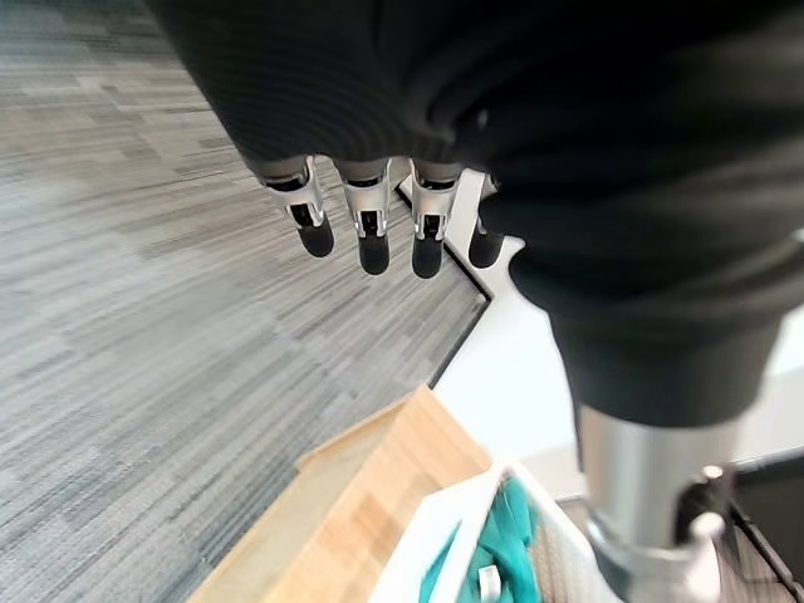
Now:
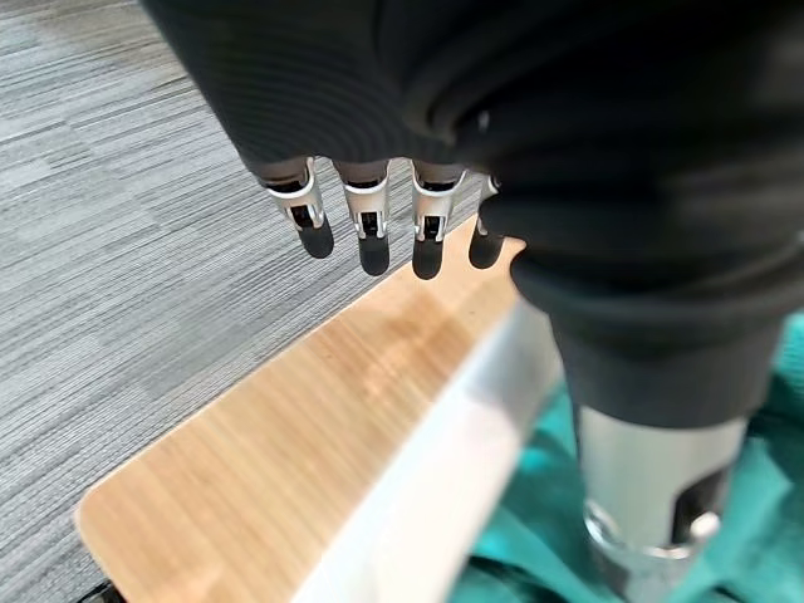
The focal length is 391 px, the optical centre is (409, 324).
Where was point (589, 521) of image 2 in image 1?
on the gripper
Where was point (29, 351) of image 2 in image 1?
out of view
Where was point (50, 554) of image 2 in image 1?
out of view
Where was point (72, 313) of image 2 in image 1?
out of view
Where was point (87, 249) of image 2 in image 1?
out of view
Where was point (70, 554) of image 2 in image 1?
out of view
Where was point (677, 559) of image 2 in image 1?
on the gripper
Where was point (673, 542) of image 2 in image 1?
on the gripper
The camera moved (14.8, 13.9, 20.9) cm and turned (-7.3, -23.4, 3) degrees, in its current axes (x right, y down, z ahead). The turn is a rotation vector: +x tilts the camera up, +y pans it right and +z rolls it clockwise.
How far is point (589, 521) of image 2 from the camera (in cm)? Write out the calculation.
Match in image 1: it moves with the camera, so can't triangulate
Depth by eye ≈ 8.3 cm
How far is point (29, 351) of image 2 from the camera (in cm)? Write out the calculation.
Match in image 1: out of view, so can't triangulate
Depth by eye ≈ 53.8 cm
